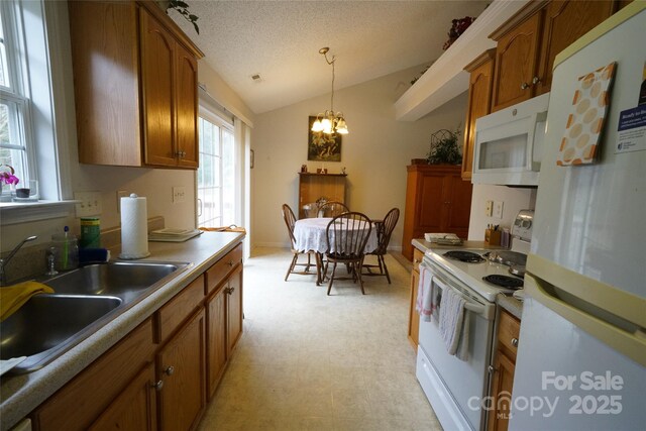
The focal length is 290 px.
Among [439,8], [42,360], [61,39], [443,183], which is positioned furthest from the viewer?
[443,183]

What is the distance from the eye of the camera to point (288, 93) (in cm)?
445

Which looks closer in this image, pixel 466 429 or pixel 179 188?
pixel 466 429

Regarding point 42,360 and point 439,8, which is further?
point 439,8

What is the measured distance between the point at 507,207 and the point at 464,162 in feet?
1.42

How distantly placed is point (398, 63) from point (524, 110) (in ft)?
12.6

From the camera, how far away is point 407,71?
5066 millimetres

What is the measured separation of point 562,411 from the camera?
0.70 metres

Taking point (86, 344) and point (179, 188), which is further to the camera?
point (179, 188)

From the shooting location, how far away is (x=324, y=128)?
365 centimetres

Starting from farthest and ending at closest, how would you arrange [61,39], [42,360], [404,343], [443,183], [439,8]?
1. [443,183]
2. [439,8]
3. [404,343]
4. [61,39]
5. [42,360]

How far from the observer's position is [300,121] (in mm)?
5125

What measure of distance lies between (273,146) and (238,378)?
3991mm

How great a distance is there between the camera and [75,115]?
1330mm

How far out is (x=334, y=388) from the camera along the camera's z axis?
1.82 m

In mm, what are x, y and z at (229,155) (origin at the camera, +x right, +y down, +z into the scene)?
(-1311, -836, 4109)

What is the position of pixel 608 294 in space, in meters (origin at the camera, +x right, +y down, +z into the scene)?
(0.56, 0.15, 0.58)

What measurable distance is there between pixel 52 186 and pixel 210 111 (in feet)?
7.02

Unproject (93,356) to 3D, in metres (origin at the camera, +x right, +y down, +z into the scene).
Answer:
(-0.54, 0.33, 0.68)

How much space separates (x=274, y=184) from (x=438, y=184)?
2760 mm

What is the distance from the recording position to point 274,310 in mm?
2840

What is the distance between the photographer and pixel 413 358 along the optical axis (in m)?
2.14

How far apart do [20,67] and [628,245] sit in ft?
6.59
